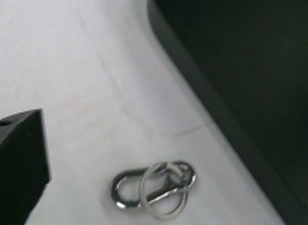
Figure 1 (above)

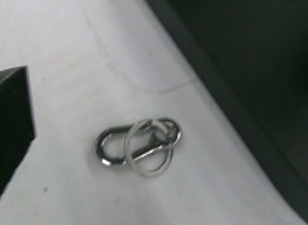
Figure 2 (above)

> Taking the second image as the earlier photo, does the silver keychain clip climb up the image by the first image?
No
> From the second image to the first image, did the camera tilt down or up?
Up
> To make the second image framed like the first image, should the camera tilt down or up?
Up
